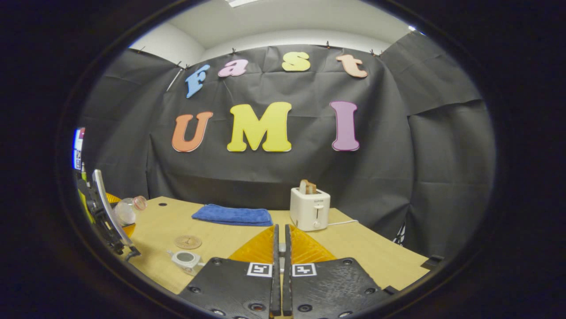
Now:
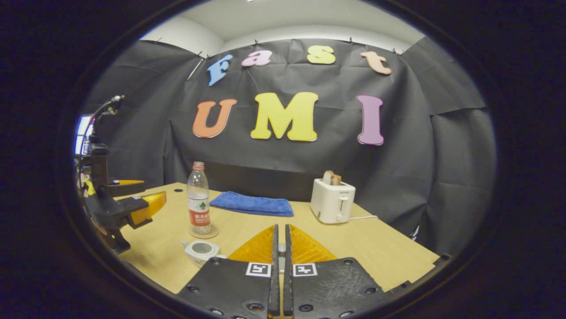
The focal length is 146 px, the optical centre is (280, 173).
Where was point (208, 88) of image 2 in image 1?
[186, 100]
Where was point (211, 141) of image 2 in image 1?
[189, 155]
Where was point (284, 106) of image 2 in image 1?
[259, 117]
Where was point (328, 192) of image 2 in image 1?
[303, 201]
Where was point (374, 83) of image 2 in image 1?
[349, 87]
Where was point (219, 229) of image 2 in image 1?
[202, 240]
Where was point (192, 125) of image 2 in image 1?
[171, 139]
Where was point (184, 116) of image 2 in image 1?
[164, 130]
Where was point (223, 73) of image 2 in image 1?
[200, 85]
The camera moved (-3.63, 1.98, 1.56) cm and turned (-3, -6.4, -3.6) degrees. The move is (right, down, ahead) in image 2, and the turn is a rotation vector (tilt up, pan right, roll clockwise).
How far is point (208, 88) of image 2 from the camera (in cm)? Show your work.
Match in image 1: (186, 100)
Lens distortion: too large to triangulate
Estimated depth ≈ 82.1 cm
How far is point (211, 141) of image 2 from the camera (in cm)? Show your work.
Match in image 1: (189, 155)
Lens distortion: too large to triangulate
Estimated depth ≈ 84.5 cm
